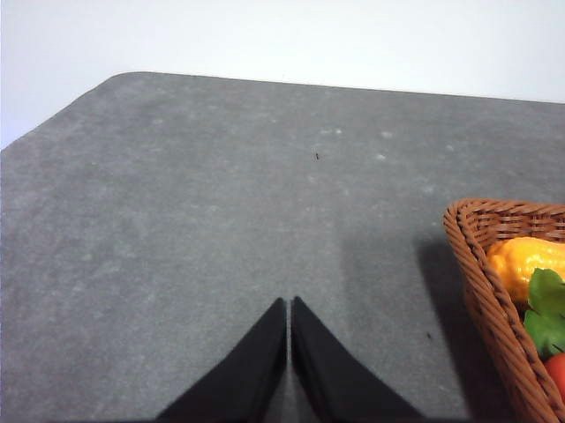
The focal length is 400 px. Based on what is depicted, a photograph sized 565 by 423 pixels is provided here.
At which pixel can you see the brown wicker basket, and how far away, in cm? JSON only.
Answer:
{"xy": [481, 282], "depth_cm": 22.0}

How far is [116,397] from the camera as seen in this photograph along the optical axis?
220 millimetres

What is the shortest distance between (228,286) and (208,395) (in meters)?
0.225

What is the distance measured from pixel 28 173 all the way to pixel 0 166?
3.6cm

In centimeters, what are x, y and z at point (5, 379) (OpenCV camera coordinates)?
(-16.1, 9.5, 22.4)

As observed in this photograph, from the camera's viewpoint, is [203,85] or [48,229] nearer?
[48,229]

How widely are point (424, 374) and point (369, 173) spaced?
259 mm

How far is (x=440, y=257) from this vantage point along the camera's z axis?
1.119 feet

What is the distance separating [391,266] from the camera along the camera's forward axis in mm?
327

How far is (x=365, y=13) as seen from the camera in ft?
2.162

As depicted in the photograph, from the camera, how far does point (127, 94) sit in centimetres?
62.7

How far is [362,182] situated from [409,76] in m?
0.366

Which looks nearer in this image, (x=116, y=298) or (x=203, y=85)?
(x=116, y=298)

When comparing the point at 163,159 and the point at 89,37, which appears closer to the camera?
the point at 163,159

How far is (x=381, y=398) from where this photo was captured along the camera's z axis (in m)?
0.074

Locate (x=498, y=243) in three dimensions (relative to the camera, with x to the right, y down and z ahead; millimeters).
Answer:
(136, 22, 269)

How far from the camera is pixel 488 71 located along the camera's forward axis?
27.76 inches

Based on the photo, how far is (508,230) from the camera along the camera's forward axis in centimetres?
29.3
